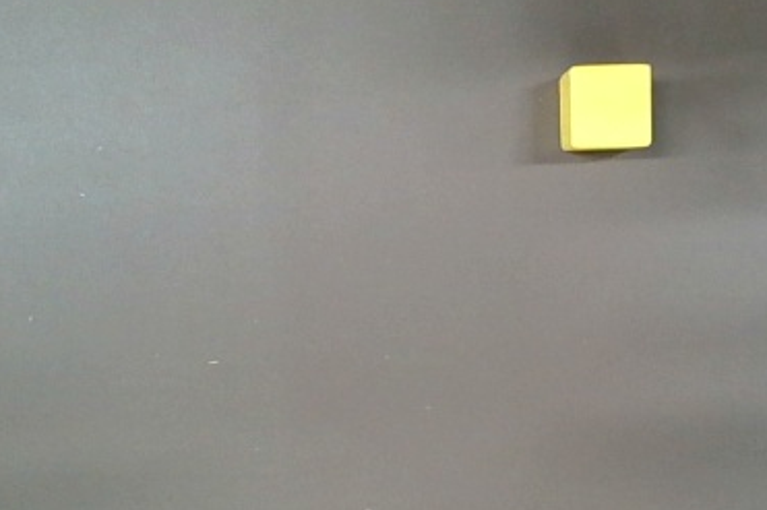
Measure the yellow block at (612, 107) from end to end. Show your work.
Actual size ≈ 5.4 cm
Edges: (562, 109), (650, 106)
Size in pixels = √((650 − 562)² + (109 − 106)²) = 88 px
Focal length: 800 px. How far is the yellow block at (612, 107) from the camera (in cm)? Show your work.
Depth = focal length × actual size ÷ size in pixels = 800 × 5.4 ÷ 88 = 49.1 cm
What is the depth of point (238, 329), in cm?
55.8
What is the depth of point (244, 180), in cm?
54.2
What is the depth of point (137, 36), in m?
0.53
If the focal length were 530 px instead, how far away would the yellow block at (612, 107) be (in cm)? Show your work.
Depth = focal length × actual size ÷ size in pixels = 530 × 5.4 ÷ 88 = 32.5 cm
